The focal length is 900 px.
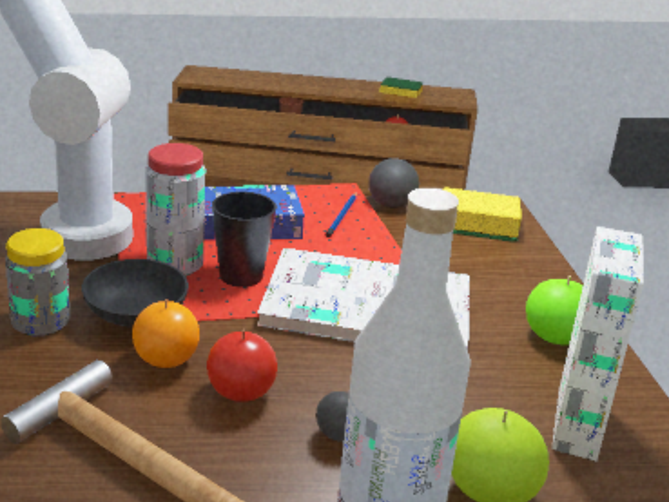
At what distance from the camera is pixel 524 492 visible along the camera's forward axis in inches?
29.08

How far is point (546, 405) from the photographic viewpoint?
897 millimetres

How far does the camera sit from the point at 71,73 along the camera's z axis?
93.3 cm

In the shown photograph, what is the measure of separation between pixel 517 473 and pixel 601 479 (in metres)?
0.120

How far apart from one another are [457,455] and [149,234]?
44.0 cm

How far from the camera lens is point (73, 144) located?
0.973m

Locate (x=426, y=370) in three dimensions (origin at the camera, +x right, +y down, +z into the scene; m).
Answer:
(0.056, 0.075, 0.589)

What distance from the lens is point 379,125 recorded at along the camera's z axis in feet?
7.786

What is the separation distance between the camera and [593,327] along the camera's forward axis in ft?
2.546

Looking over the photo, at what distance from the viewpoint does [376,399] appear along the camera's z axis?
1.981ft

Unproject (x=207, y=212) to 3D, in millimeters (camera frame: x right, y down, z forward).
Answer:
(-157, -47, 1099)

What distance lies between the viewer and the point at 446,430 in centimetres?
61.7

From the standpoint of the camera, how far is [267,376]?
32.59 inches

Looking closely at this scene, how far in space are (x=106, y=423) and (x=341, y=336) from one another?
0.282 metres

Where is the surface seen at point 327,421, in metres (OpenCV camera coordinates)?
(-0.008, 0.146, 0.797)
